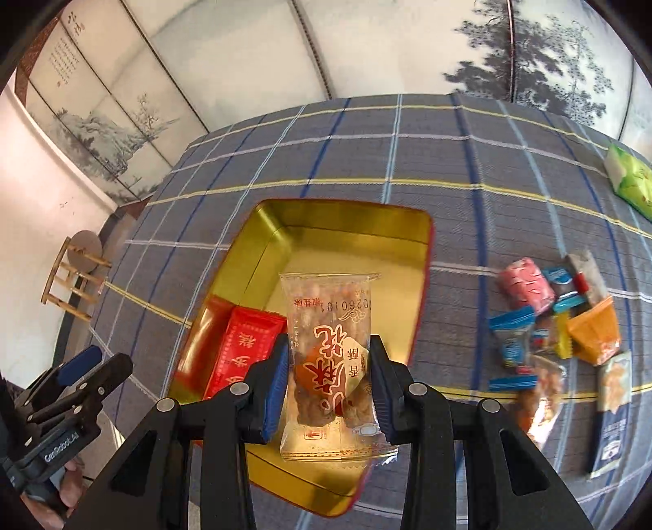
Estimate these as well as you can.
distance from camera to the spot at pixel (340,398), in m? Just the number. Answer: 0.100
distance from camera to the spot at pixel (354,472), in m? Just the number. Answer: 0.149
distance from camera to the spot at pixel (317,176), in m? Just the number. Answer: 0.316
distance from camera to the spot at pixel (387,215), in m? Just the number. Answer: 0.206
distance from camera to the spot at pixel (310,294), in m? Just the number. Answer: 0.123
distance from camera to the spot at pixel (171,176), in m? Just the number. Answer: 0.509
